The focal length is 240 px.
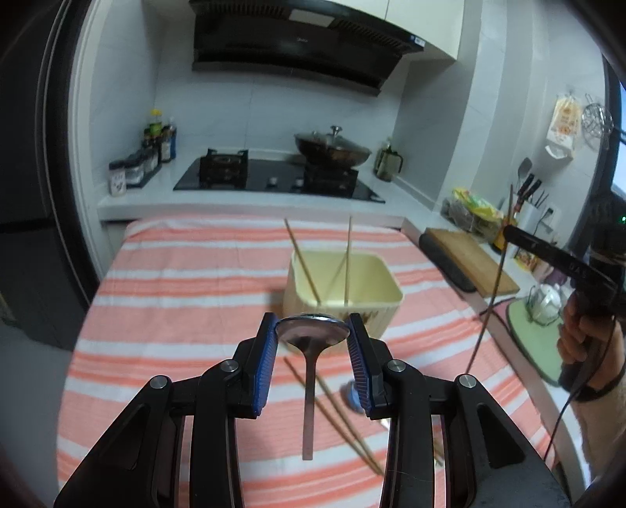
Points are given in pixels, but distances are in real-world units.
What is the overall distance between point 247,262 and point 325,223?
0.969 feet

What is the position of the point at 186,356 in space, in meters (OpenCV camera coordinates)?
(-0.188, 0.149, 0.310)

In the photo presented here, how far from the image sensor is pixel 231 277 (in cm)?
47.4

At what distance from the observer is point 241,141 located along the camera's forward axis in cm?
104.1

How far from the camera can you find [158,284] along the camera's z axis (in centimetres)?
41.1

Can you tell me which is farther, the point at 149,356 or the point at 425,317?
the point at 425,317

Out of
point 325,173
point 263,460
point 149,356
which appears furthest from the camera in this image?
point 325,173

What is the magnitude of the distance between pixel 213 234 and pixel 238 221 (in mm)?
76

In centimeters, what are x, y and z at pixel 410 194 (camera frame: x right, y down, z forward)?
(47.8, -30.7, 106.5)

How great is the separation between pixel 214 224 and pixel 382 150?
1003 mm

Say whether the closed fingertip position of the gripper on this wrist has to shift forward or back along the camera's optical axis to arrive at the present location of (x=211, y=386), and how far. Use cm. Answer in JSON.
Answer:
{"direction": "back", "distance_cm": 6.7}

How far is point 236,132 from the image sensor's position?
1008 mm

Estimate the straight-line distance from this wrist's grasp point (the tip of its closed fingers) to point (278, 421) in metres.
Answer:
0.232

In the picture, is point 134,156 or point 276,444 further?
point 134,156

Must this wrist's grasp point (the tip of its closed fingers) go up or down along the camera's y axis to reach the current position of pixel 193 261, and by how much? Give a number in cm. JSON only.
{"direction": "up", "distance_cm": 2.8}

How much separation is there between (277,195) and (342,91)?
2.423 ft

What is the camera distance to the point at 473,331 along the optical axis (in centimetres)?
44.8

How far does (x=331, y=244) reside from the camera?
0.652 metres

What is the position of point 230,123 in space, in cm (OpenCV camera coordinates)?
(-38.0, -64.0, 97.3)

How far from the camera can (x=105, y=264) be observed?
569mm

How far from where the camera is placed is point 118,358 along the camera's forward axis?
262 mm

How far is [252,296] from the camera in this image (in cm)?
44.3

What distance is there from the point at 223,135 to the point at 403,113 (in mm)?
936

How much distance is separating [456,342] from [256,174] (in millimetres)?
837

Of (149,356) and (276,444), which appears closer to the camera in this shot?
(276,444)

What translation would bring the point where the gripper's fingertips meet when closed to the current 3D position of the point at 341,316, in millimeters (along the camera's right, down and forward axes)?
(40, 41, 177)

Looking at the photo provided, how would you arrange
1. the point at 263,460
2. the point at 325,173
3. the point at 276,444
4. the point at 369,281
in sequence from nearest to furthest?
the point at 263,460 → the point at 276,444 → the point at 369,281 → the point at 325,173
